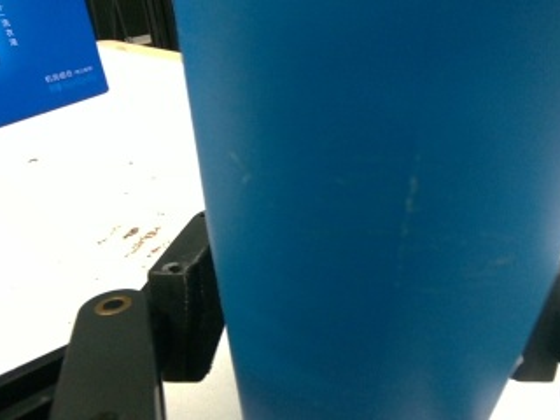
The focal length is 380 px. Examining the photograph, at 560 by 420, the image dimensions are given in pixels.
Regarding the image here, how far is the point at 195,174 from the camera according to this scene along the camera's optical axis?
27.4 centimetres

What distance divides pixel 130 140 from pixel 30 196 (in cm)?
8.8

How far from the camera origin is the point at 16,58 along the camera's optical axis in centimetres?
34.2

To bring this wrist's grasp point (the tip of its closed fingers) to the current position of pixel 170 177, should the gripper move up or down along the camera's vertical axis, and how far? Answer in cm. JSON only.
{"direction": "up", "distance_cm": 2.9}

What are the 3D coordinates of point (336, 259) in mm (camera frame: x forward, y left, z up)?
(45, -7, -6)

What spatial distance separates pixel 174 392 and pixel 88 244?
0.358 feet

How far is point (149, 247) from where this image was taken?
0.21 m

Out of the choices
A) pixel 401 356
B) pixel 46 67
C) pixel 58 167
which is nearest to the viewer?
pixel 401 356

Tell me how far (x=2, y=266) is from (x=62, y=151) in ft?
0.43

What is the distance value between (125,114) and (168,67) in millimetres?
156

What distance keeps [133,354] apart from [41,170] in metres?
0.28

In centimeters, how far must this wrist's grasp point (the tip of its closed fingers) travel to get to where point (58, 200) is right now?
21.3

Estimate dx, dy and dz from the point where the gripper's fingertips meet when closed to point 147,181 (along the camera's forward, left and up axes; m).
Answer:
(0.158, 0.108, 0.026)

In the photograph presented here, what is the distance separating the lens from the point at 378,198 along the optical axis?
48mm

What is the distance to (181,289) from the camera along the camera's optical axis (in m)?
0.07

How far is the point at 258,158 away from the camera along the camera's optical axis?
0.05m

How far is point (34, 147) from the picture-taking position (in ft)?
1.04

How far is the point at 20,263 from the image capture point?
0.21 metres

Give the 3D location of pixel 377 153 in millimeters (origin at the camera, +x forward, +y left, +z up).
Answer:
(42, -11, 6)

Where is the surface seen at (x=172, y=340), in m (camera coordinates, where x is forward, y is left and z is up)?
(0.075, 0.020, -0.025)

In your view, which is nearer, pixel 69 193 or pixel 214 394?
pixel 214 394

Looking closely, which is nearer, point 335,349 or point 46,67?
point 335,349

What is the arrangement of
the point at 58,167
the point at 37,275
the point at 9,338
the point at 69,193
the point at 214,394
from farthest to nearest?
1. the point at 58,167
2. the point at 69,193
3. the point at 37,275
4. the point at 9,338
5. the point at 214,394

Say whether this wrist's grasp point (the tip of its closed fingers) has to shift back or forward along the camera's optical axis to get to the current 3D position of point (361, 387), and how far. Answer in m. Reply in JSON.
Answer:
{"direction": "back", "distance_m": 0.056}

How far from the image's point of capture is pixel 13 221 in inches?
9.34

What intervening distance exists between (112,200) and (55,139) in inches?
4.87
